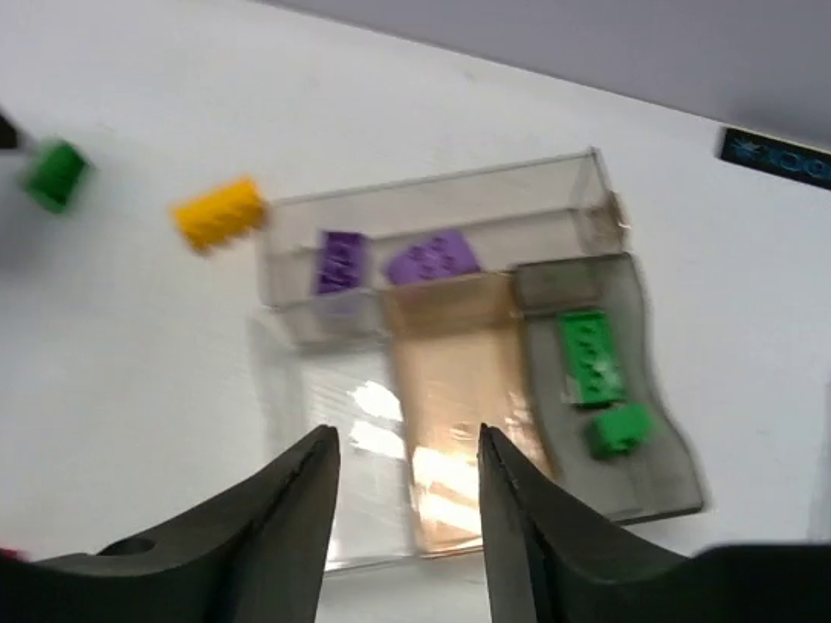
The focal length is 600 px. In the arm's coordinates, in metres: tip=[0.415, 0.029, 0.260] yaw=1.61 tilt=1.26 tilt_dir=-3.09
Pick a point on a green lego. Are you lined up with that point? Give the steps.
Green lego: at (587, 336)
Spot straight below the gripper: (436, 544)
Offset right in the image ≈ 0.103 m
Offset up in the image ≈ 0.136 m
Image right, in the arm's axes = (cos(yaw), sin(yaw)) = (cos(1.61), sin(1.61)) = (-0.039, 0.999)
Image up, in the arm's axes = (-sin(yaw), cos(yaw)) = (-0.999, -0.039)
Move = offset right · image right + offset up · image up = 0.103 · (-0.039, 0.999) + 0.136 · (-0.999, -0.039) = (-0.140, 0.098) m
New position = tip + move = (0.415, 0.029) + (-0.140, 0.098) = (0.275, 0.127) m
Length of the move = √((-0.140)² + 0.098²) = 0.171 m
Lined up (within 0.02 m)? 0.171 ≥ 0.02, so no
